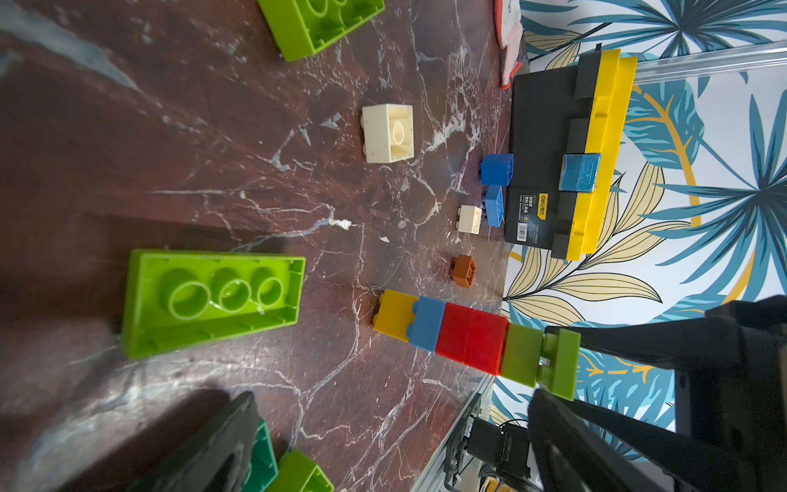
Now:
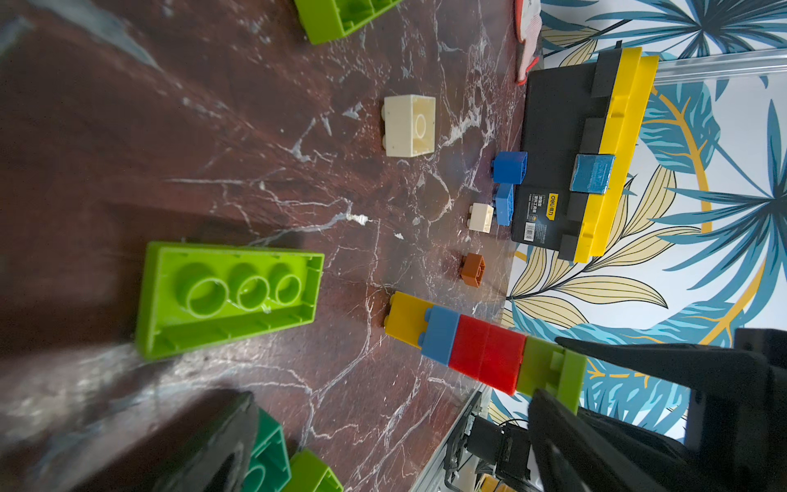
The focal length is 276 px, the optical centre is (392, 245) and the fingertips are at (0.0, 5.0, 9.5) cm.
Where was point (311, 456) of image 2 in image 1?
[301, 455]
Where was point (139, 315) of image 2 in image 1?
[124, 318]
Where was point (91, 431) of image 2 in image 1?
[80, 429]
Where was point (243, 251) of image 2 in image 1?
[223, 256]
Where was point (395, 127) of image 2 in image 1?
[374, 135]
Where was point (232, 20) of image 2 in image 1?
[208, 43]
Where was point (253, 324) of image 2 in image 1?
[236, 325]
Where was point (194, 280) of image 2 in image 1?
[176, 284]
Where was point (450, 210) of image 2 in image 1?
[437, 213]
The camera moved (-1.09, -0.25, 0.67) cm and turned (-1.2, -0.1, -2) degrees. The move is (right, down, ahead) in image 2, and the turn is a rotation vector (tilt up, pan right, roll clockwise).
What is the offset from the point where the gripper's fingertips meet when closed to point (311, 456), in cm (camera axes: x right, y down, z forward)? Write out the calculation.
Match in image 1: (301, 455)
Lens distortion: small
With the camera's turn undone = (301, 455) rotated by (1.2, 0.1, 2) degrees = (296, 443)
Shift in x = 296 - 311 = -15 px
Pixels from centre = 296 - 392 = -96 px
Depth = (focal length * move right - pixels from centre * move ahead) / shift = (276 * (-1.09) - (-96) * 0.67) / (-15) = (-300.84 - (-64.32)) / (-15) = -236.52 / (-15) = 15.8 cm
Right of the camera ~ -4.7 cm
Down from the camera ~ 11.3 cm
Offset = (right, down, depth) - fingertips = (-4.7, 11.3, 15.8) - (0.0, 5.0, 9.5) = (-4.7, 6.3, 6.3) cm
Would the fingertips close on that exact spot? no
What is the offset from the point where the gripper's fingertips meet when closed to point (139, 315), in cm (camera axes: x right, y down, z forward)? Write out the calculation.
Match in image 1: (124, 318)
Lens distortion: small
With the camera's turn undone = (124, 318) rotated by (1.2, 0.1, 2) degrees = (124, 302)
Shift in x = 124 - 139 = -15 px
Pixels from centre = 124 - 392 = -268 px
Depth = (focal length * move right - pixels from centre * move ahead) / shift = (276 * (-1.09) - (-268) * 0.67) / (-15) = (-300.84 - (-179.56)) / (-15) = -121.28 / (-15) = 8.1 cm
Right of the camera = (x - centre x) * depth / focal length = (139 - 392) * 8.1 / 276 = -7.4 cm
Down from the camera = (y - centre y) * depth / focal length = (315 - 245) * 8.1 / 276 = 2.1 cm
Offset = (right, down, depth) - fingertips = (-7.4, 2.1, 8.1) - (0.0, 5.0, 9.5) = (-7.4, -2.9, -1.4) cm
Would the fingertips close on that exact spot? no
